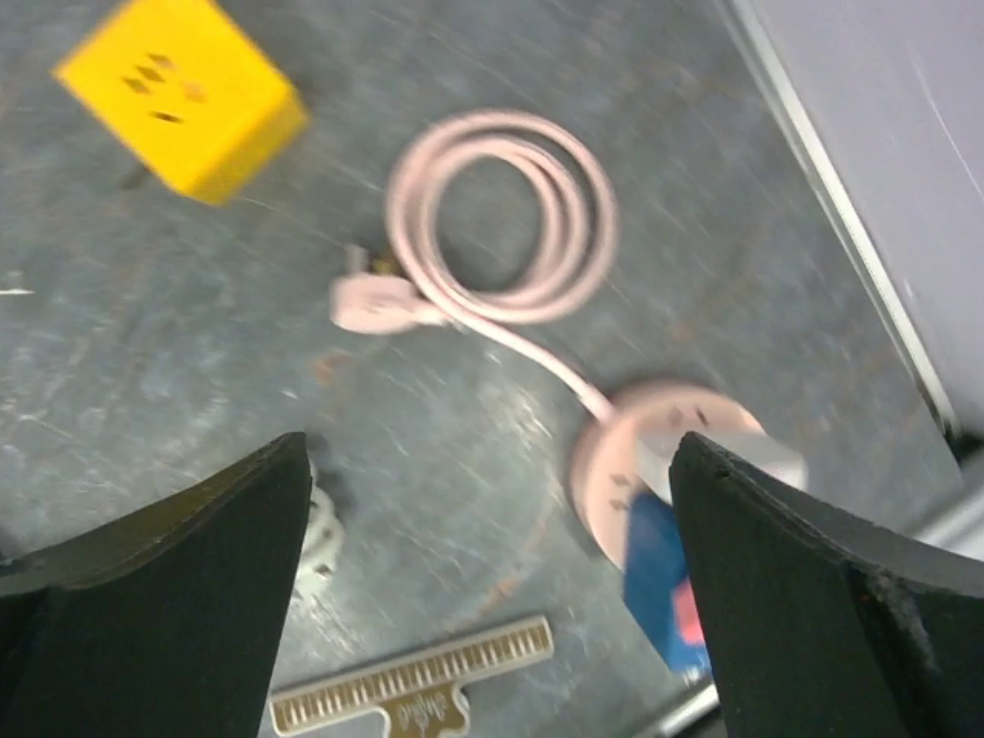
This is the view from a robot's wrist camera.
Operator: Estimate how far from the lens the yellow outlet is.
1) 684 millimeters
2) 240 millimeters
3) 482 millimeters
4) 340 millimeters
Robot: 2)
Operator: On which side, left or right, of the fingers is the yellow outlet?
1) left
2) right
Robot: 1)
